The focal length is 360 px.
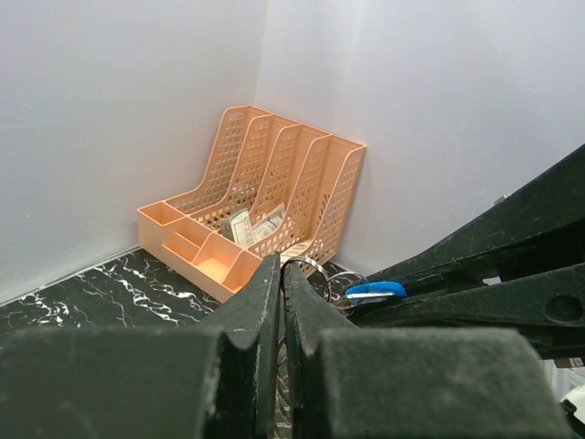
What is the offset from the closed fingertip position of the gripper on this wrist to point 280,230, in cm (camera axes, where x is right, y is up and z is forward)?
(-1.0, 0.0, 60.4)

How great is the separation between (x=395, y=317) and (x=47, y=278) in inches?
27.09

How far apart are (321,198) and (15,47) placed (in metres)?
0.589

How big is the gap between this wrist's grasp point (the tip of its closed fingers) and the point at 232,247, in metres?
0.547

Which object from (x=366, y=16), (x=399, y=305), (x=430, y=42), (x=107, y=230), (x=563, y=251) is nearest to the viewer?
(x=563, y=251)

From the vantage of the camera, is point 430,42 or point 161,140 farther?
point 161,140

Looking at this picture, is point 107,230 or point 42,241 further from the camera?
point 107,230

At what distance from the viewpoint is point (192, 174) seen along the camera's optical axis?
836 millimetres

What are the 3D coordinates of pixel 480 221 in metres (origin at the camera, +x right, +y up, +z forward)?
(0.069, 0.000, 0.126)

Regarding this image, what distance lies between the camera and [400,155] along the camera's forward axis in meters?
0.712

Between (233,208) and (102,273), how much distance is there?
321mm

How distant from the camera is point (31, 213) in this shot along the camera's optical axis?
59.0 cm

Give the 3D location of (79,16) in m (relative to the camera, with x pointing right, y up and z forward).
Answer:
(-0.311, 0.311, 0.534)

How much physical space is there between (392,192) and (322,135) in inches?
7.67

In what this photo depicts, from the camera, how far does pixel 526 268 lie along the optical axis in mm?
123

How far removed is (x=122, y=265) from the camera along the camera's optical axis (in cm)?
70.8

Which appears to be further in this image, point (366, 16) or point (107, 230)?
point (107, 230)

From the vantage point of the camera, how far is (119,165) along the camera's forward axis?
0.684 m

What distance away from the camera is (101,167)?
0.657 m

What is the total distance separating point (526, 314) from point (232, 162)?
0.818 meters

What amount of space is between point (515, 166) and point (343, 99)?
1.135 ft

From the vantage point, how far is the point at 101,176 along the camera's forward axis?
2.178 ft

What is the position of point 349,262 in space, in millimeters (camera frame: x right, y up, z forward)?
(153, -98, 862)

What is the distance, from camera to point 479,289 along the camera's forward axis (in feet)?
0.402

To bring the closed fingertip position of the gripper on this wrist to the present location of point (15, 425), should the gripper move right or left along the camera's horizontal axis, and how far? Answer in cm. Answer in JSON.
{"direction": "left", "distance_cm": 2.0}

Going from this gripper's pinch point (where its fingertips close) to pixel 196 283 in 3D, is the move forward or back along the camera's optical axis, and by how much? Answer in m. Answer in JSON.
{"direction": "forward", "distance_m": 0.542}

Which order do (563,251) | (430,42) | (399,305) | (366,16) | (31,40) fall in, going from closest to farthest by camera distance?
(563,251) → (399,305) → (31,40) → (430,42) → (366,16)
